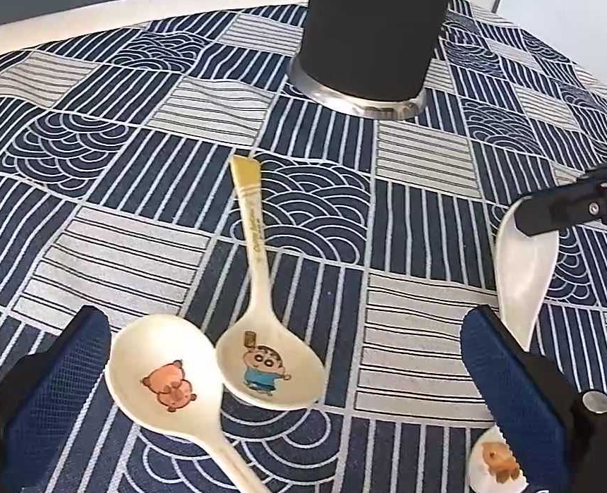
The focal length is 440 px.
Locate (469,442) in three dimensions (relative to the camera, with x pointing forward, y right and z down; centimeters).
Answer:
(15.8, 6.8, 8.3)

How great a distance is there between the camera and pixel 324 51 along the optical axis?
11.35 inches

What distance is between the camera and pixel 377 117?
0.997ft

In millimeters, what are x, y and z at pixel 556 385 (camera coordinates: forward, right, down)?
(78, 53, 31)

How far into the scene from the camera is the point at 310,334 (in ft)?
0.600

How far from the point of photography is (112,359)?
14.0 cm

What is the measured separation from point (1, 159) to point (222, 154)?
0.140m

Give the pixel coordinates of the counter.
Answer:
[1, 187]

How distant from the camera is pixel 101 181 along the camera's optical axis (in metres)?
0.219

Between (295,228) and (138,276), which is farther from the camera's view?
(295,228)

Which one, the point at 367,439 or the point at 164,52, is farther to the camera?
the point at 164,52

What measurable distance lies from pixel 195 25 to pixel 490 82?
304mm

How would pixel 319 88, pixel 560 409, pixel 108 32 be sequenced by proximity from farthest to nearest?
pixel 108 32
pixel 319 88
pixel 560 409

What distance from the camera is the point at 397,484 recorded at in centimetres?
14.4

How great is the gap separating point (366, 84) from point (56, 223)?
0.222 metres

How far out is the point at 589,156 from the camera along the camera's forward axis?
0.336 m

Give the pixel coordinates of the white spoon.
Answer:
(525,272)

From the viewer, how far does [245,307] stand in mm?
186

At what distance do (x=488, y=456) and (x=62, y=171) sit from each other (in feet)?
0.847
